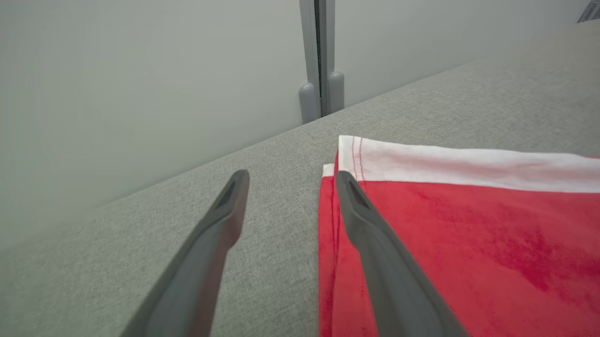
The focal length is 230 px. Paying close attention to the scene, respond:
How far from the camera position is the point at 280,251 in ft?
0.48

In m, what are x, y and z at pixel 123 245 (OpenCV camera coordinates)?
(-0.137, 0.065, 0.174)

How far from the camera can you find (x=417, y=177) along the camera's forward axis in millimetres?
173

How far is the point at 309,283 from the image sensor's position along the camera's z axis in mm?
133

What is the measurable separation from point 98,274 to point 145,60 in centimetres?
31.4

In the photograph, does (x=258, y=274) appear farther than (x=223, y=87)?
No

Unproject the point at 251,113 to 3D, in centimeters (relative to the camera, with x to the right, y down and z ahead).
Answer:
(-9.8, -10.2, 47.9)

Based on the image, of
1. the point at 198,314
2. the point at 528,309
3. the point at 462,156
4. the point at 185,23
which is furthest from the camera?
the point at 185,23

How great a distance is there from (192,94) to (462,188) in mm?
418

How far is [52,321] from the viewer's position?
14.2 centimetres

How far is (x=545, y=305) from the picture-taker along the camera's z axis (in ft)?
0.35

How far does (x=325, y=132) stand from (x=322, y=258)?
123mm

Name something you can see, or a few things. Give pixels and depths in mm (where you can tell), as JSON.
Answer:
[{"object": "garment", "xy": [446, 243]}, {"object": "grey post", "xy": [326, 55], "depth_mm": 460}]

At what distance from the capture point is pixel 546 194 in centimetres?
14.5

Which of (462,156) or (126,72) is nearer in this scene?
(462,156)

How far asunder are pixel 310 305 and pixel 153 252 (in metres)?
0.12

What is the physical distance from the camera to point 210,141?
0.49 m

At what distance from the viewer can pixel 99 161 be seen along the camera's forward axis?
0.42 metres
